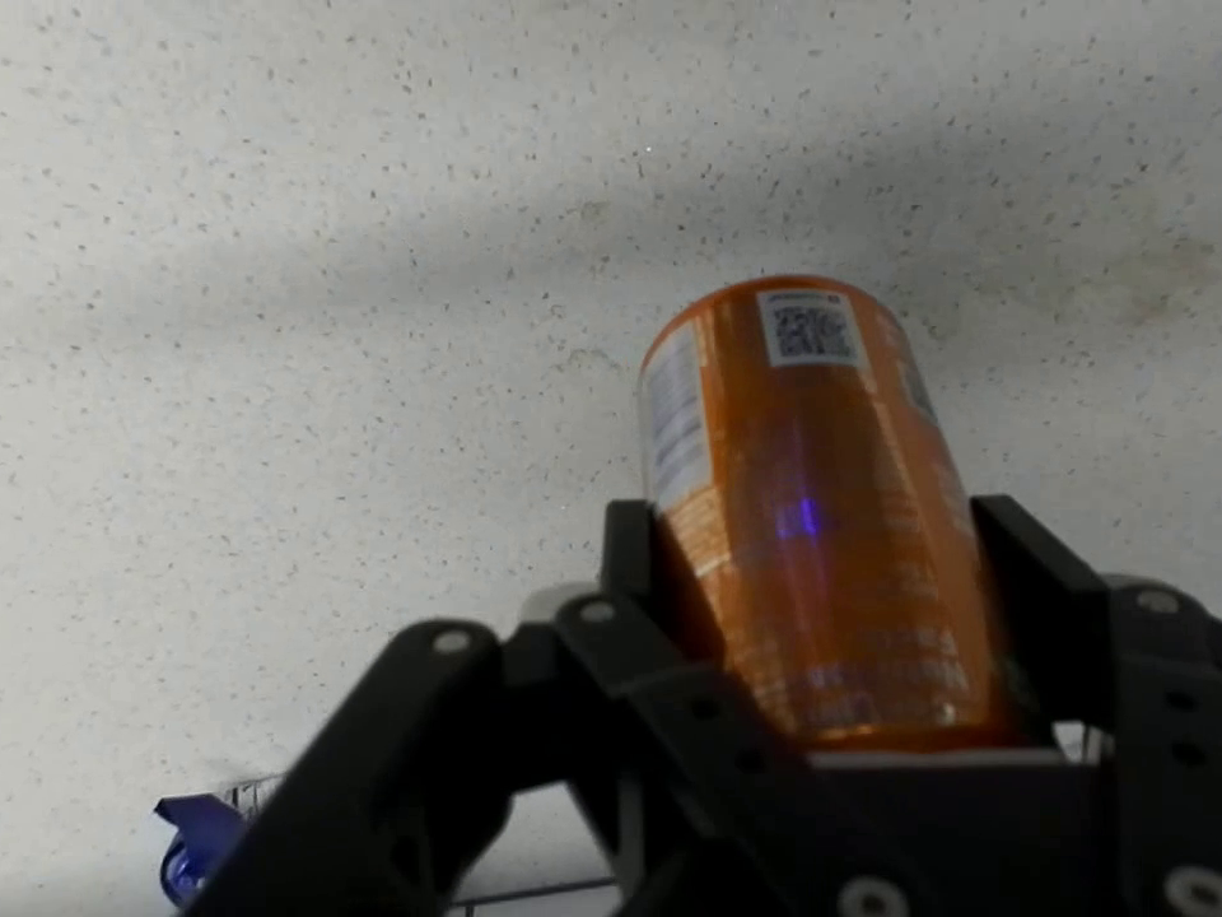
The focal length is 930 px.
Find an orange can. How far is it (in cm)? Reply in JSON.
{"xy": [833, 590], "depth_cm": 12.4}
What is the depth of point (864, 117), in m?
0.337
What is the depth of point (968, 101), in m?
0.336
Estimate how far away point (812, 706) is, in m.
0.116
